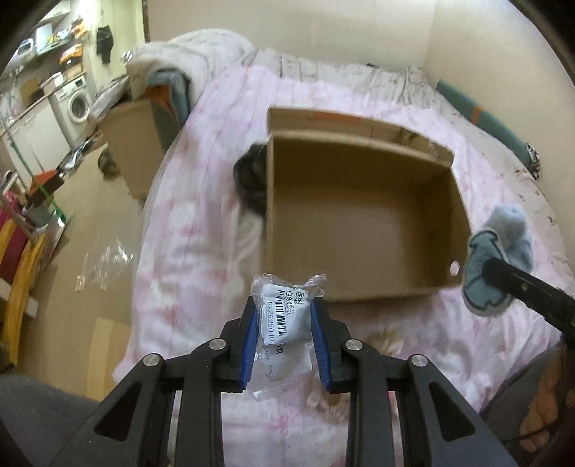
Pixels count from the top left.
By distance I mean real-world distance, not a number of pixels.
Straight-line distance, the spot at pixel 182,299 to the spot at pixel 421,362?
I get 0.26 meters.

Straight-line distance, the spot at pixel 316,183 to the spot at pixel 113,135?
I get 0.83 meters.

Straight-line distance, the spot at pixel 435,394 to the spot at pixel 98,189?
I get 1.72 meters.

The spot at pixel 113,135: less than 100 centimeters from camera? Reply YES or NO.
YES

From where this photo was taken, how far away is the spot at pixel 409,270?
0.30 meters.

